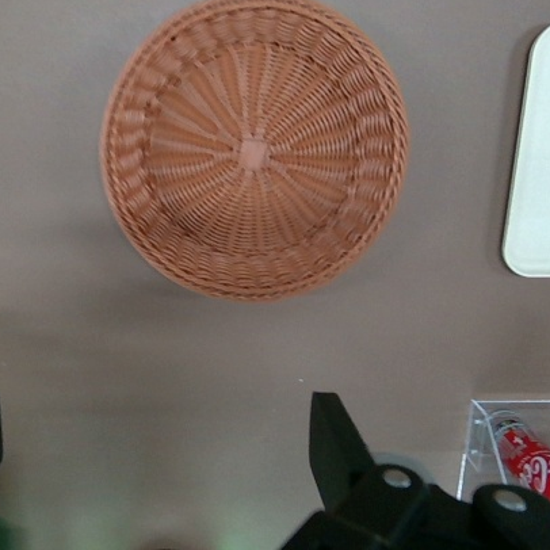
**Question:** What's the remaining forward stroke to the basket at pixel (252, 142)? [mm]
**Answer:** 390

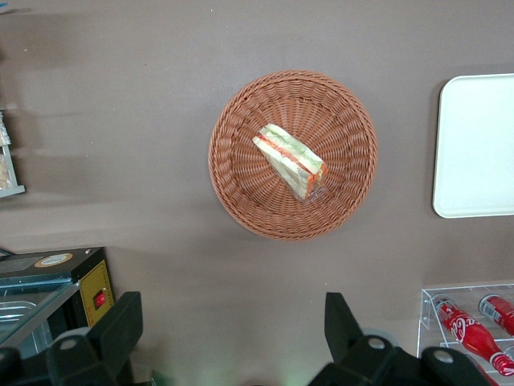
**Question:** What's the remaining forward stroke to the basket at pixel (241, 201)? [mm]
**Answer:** 416

